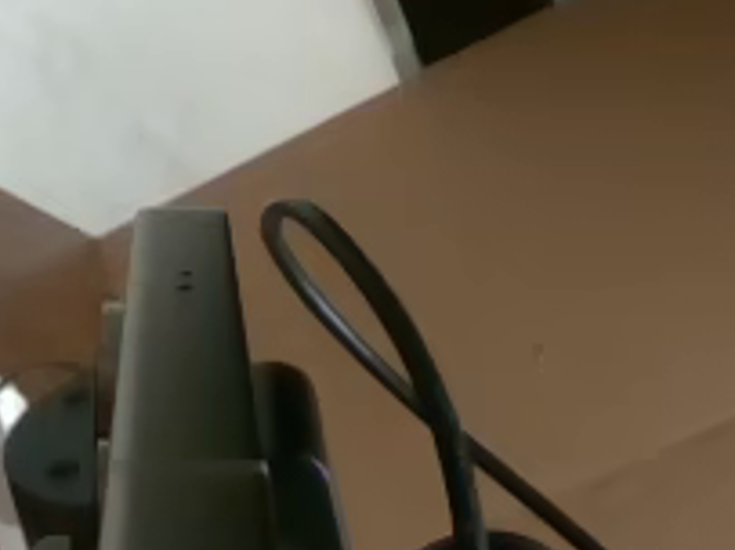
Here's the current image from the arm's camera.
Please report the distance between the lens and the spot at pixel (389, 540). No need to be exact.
41 inches

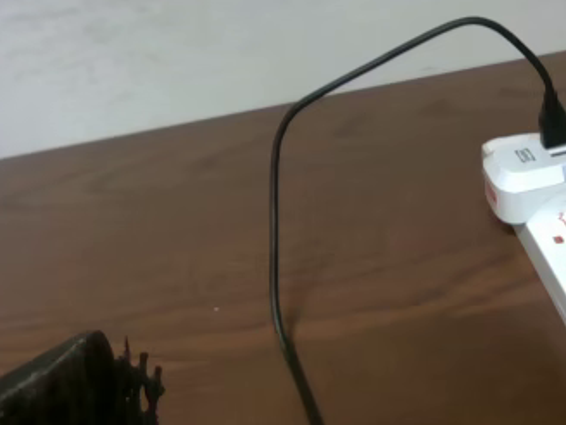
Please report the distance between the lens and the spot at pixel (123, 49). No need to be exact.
23 inches

